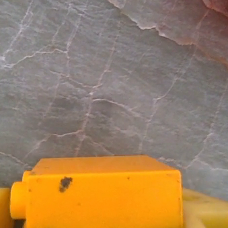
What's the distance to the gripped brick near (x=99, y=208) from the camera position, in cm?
~6.6 centimetres.
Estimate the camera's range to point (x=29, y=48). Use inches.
~3.7 inches.
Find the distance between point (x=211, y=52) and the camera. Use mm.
~105 millimetres.
